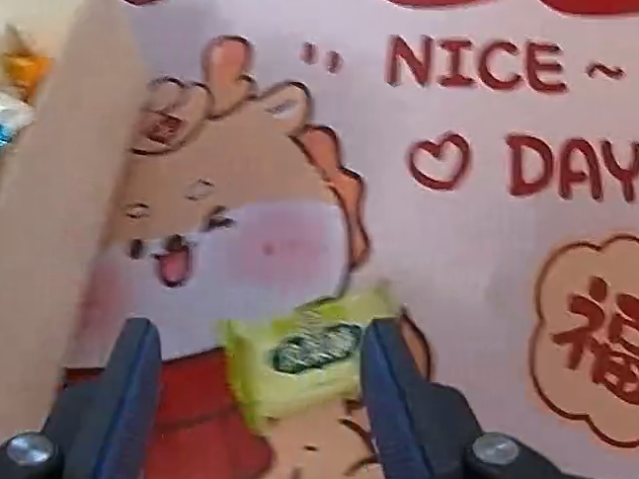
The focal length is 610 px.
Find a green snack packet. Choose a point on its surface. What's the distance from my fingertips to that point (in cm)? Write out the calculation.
Where the fingertips would meet: pixel (264, 344), depth: about 12.9 cm
Green snack packet: pixel (286, 363), depth: about 22.0 cm
Forward = object depth - fingertip depth = 22.0 - 12.9 = 9.1 cm
Right of the fingertips: about 0.9 cm
Down from the fingertips: about 3.3 cm
Straight-line distance = sqrt(forward^2 + right^2 + down^2) = sqrt(9.1^2 + 0.9^2 + 3.3^2) = 9.7 cm
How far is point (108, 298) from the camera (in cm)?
26.6
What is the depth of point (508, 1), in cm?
29.4
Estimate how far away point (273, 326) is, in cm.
22.8
